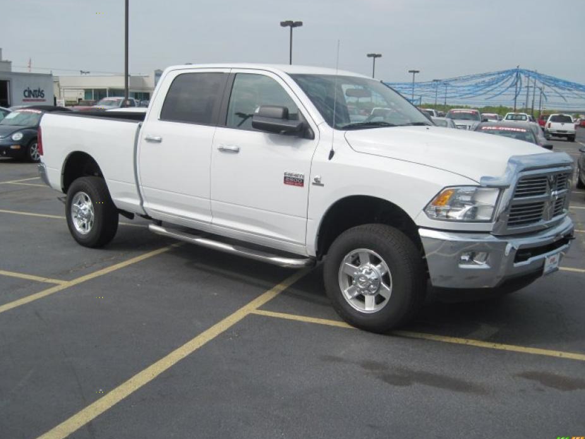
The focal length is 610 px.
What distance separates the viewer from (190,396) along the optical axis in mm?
3786

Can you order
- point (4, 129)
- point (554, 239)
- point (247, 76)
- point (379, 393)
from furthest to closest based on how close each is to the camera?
point (4, 129) > point (247, 76) > point (554, 239) > point (379, 393)

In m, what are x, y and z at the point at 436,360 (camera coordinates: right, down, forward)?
(1.04, 1.03, 4.42)

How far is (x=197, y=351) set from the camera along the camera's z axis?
4467 mm

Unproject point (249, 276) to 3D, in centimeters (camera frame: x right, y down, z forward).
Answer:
(-45, 60, 640)

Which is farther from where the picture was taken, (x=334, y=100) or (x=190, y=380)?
(x=334, y=100)

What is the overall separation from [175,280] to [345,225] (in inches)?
78.0

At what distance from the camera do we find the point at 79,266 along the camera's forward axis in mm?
6628

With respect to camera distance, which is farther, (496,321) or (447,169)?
(496,321)

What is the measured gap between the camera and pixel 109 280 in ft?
20.2

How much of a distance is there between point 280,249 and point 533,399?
95.5 inches

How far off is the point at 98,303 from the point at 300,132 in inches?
93.1

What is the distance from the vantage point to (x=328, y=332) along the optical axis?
4.91m

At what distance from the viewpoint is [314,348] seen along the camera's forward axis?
456 centimetres

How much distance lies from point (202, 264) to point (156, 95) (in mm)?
1898

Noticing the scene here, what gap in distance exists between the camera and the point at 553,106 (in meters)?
64.3

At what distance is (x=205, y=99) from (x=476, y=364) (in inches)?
137

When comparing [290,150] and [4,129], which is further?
[4,129]

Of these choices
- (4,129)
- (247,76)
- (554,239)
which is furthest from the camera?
(4,129)

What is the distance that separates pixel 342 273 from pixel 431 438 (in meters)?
1.78

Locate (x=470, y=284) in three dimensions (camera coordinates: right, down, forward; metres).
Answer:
(1.27, 0.46, 4.34)

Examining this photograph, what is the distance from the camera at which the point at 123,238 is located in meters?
8.05

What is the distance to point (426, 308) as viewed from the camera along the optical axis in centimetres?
560
